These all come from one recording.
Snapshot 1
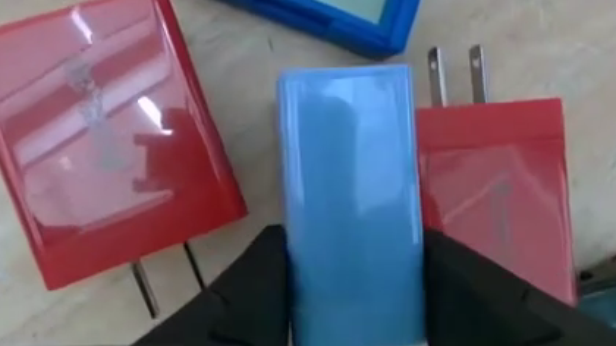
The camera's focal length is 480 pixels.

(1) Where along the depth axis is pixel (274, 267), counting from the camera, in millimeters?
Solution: 84 mm
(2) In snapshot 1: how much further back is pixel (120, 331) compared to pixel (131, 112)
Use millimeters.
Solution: 26 mm
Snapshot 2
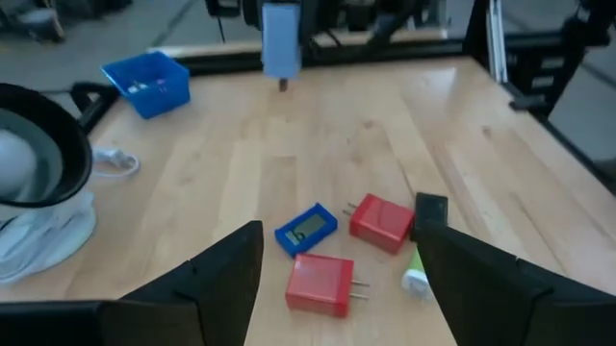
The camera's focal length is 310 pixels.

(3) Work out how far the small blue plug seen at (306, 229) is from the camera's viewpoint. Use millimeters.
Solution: 334 mm
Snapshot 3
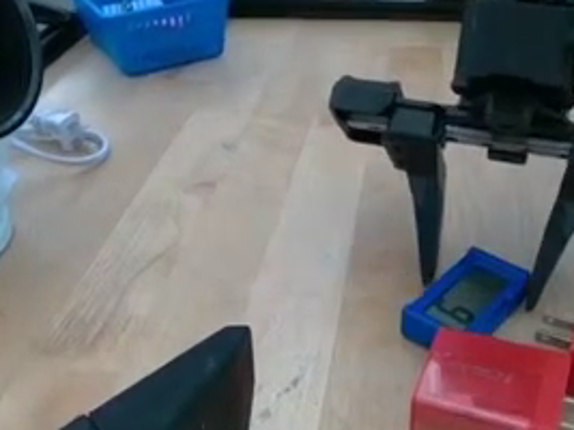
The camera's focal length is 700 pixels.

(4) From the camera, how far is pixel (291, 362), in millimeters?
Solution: 314 mm
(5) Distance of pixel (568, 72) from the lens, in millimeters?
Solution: 287 mm
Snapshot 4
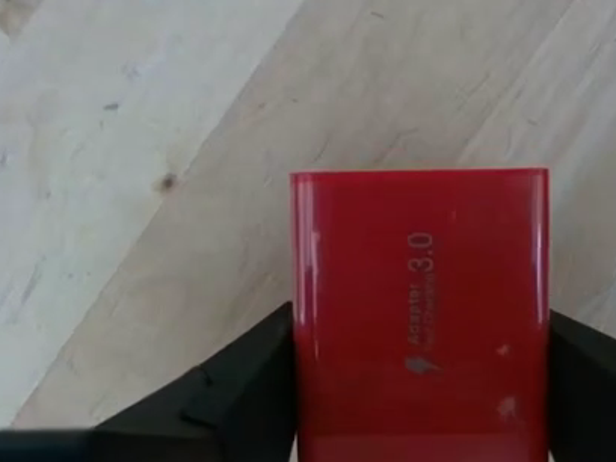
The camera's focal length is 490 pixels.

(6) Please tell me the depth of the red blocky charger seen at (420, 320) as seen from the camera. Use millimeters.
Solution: 82 mm
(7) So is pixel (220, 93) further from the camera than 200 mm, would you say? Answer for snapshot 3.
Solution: Yes
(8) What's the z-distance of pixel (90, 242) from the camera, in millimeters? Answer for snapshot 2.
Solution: 353 mm
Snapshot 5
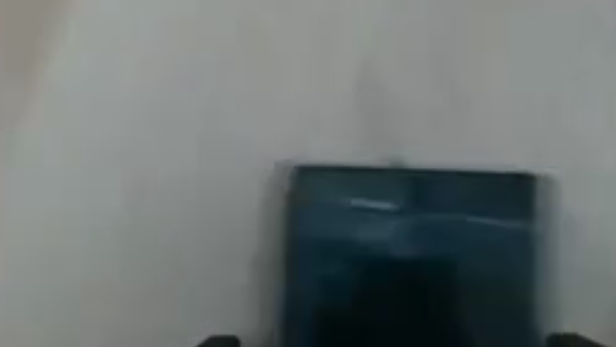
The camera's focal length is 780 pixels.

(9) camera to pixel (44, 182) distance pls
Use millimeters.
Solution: 115 mm
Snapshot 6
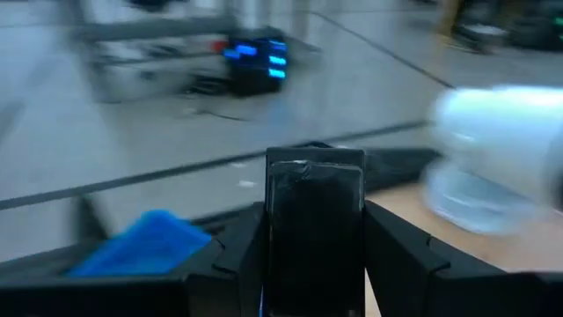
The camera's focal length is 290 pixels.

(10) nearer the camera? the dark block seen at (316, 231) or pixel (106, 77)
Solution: The dark block seen at (316, 231)
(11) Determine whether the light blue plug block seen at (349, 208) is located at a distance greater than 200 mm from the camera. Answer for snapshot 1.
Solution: No
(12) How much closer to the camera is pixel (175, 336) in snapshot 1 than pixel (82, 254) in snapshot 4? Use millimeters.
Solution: 50 mm
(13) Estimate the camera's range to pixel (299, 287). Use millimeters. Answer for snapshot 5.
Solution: 99 mm
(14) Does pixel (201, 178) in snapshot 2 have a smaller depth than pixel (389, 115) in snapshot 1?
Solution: No
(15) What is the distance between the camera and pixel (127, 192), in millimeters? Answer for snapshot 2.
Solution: 408 mm
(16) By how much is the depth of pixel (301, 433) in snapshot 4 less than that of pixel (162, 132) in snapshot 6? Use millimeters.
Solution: 1845 mm
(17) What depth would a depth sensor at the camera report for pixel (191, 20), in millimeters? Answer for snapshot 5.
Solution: 118 mm
